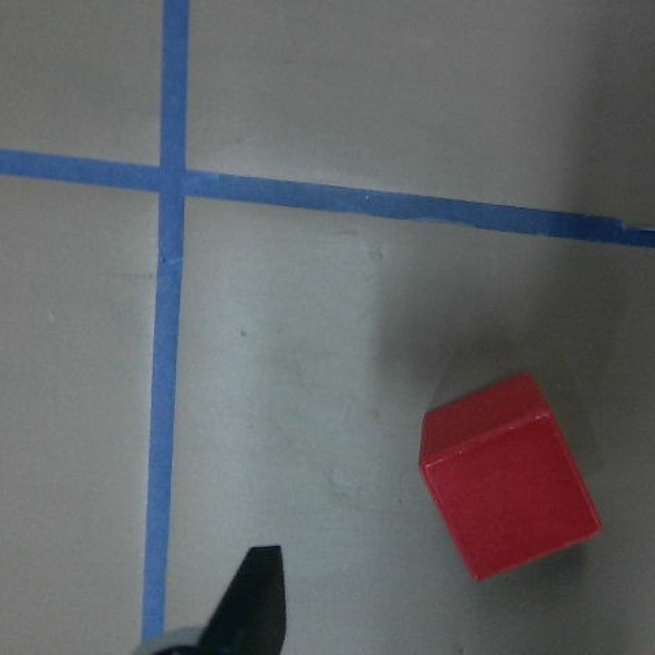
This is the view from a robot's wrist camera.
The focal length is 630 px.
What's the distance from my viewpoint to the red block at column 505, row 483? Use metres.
0.21 m.
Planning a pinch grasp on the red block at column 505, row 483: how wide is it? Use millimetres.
47 mm.
